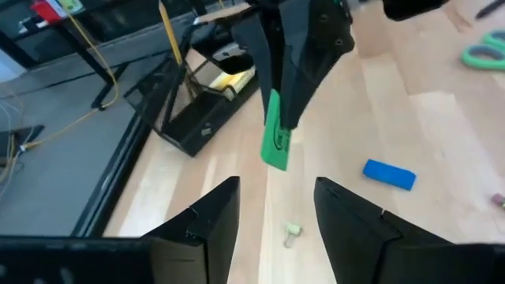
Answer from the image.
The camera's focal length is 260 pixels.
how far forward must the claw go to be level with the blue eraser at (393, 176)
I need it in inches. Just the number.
5.8

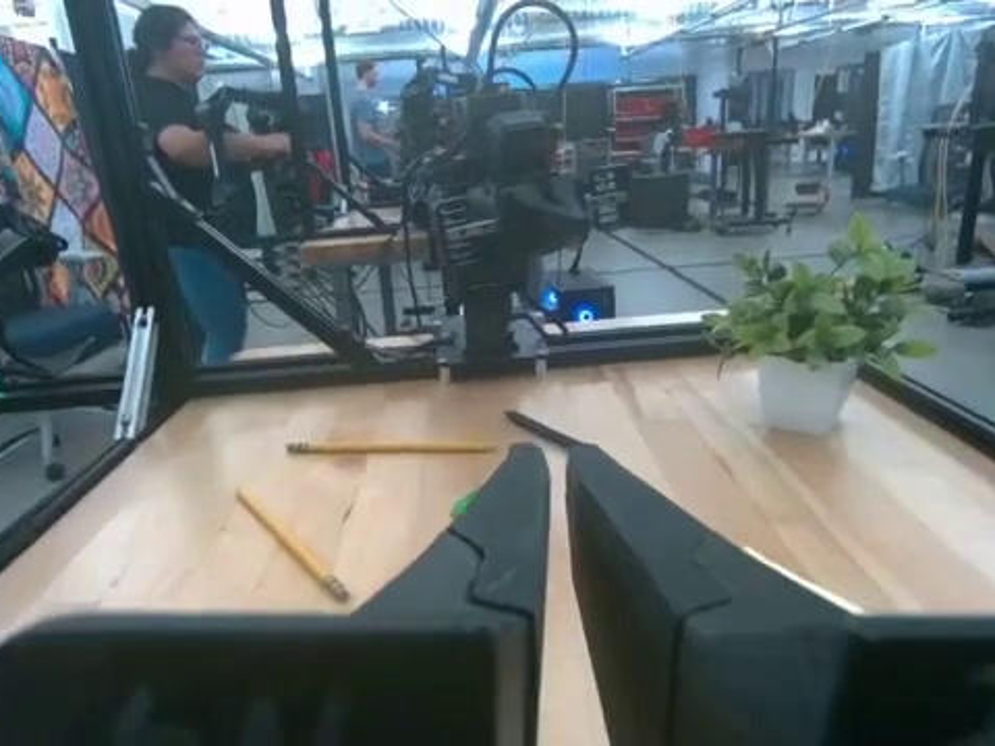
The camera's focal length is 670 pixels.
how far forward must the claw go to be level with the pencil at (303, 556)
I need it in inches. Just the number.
10.6

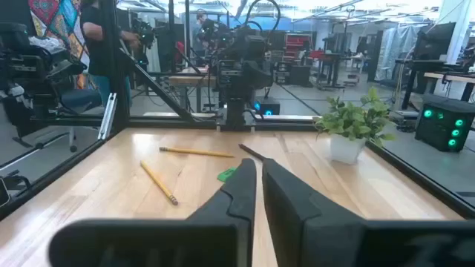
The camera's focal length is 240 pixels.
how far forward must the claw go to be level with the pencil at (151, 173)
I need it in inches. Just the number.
12.8

